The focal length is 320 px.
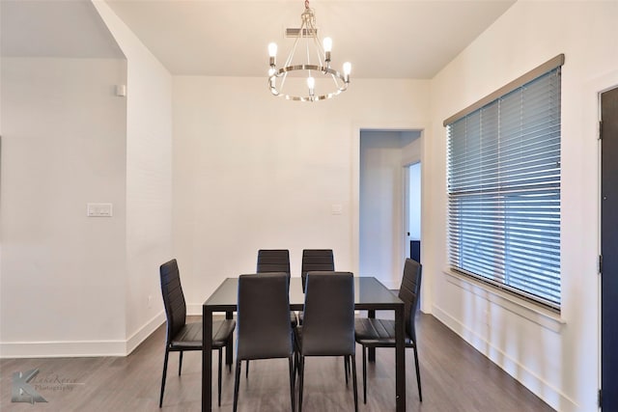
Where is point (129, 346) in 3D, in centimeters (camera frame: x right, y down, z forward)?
(-169, 133, 303)

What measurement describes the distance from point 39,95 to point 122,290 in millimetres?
1956

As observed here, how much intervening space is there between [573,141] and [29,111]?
4345 mm

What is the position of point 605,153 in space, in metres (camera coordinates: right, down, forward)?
(1.70, -0.30, 1.84)

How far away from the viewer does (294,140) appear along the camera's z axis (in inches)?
164

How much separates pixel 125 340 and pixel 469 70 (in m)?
4.27

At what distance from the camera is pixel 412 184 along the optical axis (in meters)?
5.85

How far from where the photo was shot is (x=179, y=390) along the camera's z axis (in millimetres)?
2400

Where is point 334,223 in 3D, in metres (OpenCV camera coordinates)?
(0.33, 0.23, 4.19)

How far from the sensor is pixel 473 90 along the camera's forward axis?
127 inches

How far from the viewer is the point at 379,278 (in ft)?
17.4

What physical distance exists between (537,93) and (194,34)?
3017mm

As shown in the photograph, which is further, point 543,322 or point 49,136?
point 49,136

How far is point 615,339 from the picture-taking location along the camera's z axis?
1776mm

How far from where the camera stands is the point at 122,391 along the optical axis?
2.38 meters

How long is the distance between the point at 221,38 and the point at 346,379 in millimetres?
3308

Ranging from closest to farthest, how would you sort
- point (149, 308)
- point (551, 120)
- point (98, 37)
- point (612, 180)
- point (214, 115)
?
point (612, 180) < point (551, 120) < point (98, 37) < point (149, 308) < point (214, 115)

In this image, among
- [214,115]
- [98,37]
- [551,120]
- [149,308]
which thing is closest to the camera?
[551,120]

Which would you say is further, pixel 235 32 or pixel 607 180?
pixel 235 32

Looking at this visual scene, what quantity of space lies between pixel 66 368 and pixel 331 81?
13.4 feet

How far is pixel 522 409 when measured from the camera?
215 cm

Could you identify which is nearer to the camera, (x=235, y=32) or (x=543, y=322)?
(x=543, y=322)

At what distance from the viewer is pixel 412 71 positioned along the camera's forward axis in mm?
3982
